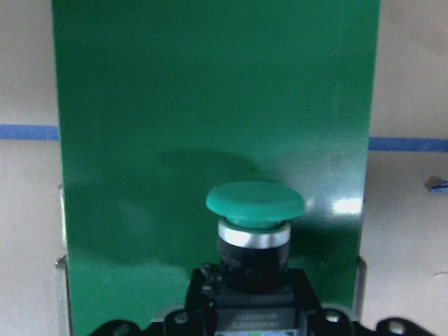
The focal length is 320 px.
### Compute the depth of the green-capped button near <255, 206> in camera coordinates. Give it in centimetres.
I'd say 13.6 centimetres.

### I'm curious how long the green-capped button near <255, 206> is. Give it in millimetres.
That's around 43 millimetres.

